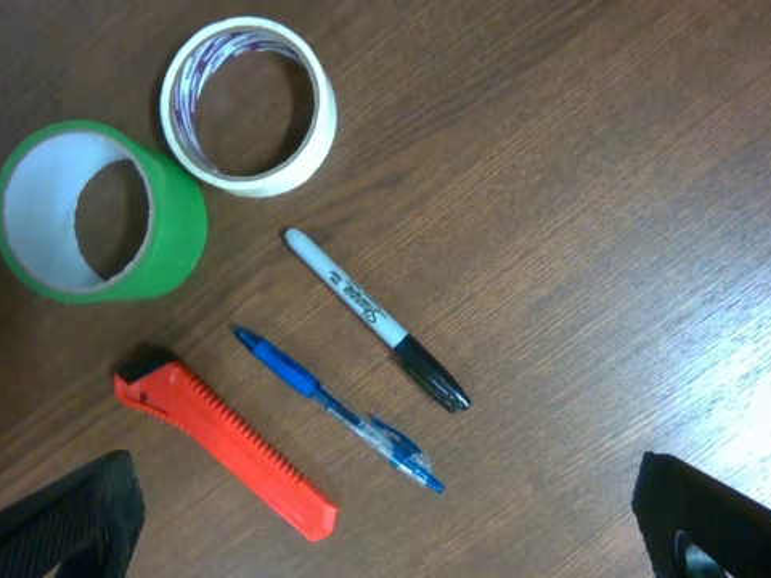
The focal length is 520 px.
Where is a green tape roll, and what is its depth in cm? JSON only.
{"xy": [60, 158], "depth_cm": 27.1}
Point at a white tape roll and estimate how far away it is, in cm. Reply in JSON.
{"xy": [233, 37], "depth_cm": 27.8}
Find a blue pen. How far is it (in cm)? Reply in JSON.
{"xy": [384, 439], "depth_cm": 28.7}
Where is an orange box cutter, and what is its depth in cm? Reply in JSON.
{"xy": [159, 387], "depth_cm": 28.6}
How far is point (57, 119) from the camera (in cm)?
30.7
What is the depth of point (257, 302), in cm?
29.6
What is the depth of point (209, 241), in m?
0.298
